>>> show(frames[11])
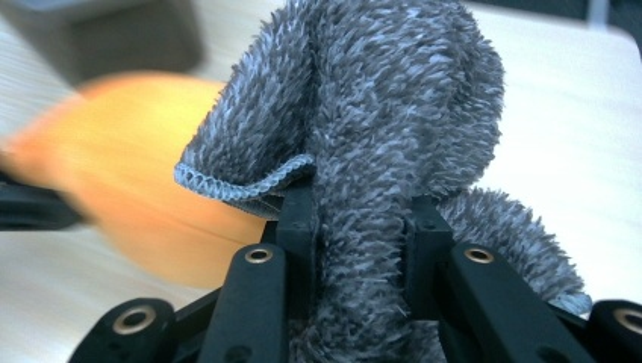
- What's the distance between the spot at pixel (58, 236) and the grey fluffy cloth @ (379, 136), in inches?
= 10.1
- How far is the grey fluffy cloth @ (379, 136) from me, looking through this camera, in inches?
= 3.1
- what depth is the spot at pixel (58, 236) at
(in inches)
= 9.2
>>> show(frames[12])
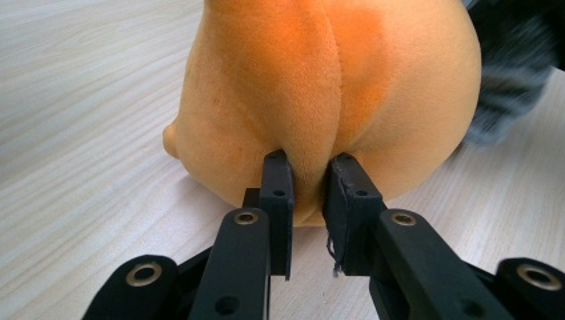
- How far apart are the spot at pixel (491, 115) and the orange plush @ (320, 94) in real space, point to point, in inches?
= 5.7
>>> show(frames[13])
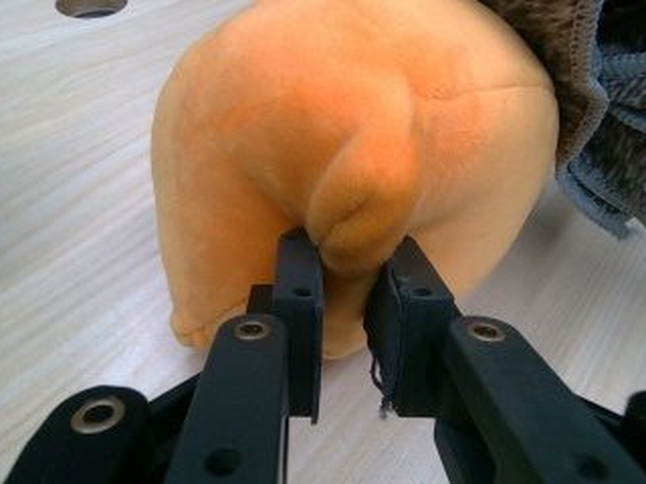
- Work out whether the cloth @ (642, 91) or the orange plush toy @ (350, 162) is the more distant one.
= cloth
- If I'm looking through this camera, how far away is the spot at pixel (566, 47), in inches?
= 4.4
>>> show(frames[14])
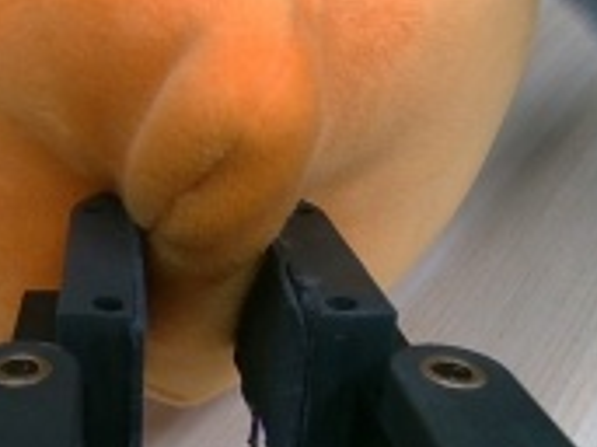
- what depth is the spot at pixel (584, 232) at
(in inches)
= 9.1
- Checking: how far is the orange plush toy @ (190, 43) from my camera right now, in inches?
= 3.0
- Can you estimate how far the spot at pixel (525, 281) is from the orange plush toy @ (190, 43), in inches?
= 6.2
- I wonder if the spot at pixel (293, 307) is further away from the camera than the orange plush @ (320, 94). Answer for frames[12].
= yep
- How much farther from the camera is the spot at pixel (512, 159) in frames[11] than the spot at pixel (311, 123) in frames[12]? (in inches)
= 6.9
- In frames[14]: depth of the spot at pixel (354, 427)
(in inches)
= 3.0
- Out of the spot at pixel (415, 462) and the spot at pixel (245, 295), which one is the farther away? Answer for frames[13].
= spot at pixel (415, 462)
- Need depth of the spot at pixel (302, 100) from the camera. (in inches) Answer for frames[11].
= 3.5
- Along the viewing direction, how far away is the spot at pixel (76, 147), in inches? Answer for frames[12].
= 6.8
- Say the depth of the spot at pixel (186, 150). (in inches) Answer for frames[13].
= 3.7
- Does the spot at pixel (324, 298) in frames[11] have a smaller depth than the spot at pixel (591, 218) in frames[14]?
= yep
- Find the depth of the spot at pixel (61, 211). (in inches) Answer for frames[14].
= 3.7
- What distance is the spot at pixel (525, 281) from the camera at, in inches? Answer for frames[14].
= 8.4
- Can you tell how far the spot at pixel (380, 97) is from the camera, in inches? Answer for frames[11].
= 3.1
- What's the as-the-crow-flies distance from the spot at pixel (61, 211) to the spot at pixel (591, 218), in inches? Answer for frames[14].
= 7.0
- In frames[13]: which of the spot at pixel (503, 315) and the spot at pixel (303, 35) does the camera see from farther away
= spot at pixel (503, 315)
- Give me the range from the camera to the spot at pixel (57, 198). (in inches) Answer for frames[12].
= 6.0
